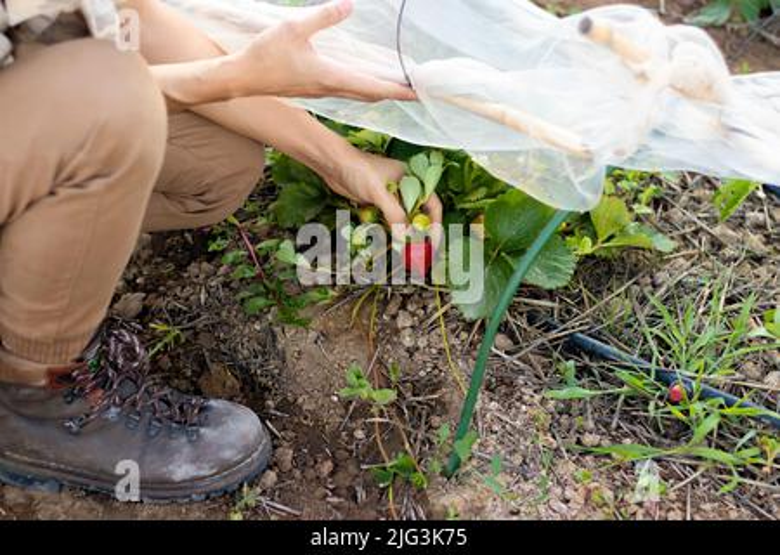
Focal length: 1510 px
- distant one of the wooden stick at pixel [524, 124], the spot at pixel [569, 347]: The spot at pixel [569, 347].
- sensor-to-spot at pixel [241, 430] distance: 2.0 meters.
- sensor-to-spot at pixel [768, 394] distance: 2.1 meters.
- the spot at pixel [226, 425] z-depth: 2.0 meters.
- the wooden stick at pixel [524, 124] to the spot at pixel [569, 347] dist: 0.4 meters.
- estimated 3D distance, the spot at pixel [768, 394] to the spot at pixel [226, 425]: 0.8 meters.
